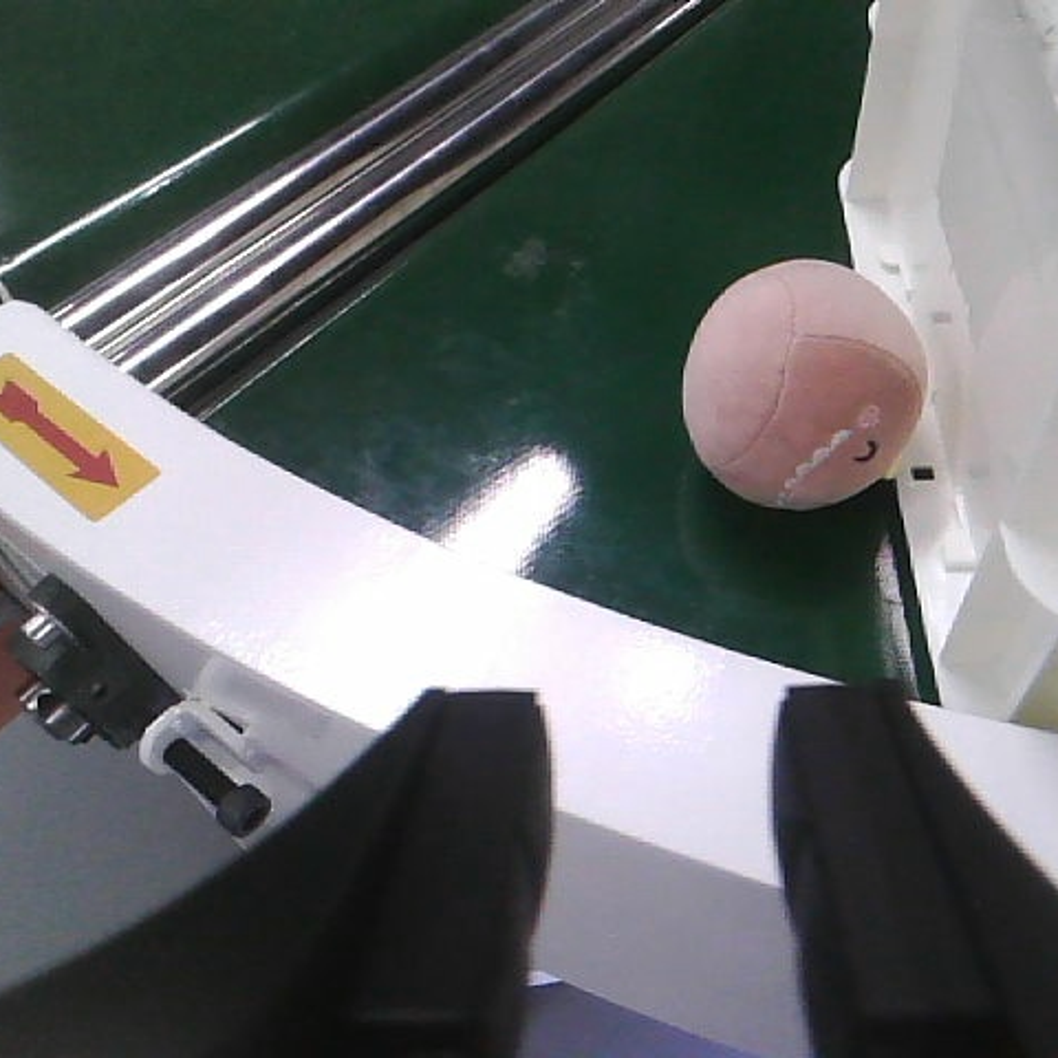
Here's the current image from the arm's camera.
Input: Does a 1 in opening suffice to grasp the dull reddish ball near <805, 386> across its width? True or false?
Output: False
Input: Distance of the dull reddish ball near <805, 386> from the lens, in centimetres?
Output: About 32.8 cm
